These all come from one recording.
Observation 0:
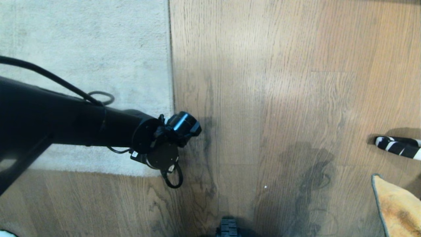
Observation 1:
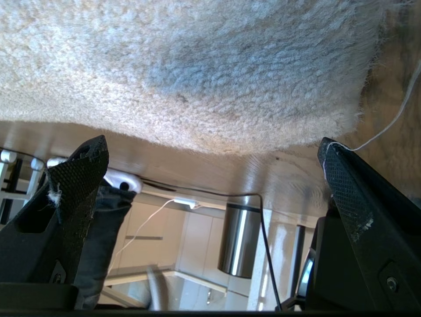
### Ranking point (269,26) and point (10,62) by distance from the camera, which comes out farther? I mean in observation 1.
point (10,62)

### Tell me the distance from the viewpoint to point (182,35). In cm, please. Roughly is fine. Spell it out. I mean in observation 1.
twelve centimetres

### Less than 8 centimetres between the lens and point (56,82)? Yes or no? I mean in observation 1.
no

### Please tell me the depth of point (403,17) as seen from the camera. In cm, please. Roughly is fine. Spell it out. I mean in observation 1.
eleven centimetres

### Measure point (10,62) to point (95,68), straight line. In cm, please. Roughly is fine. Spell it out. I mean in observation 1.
seven centimetres

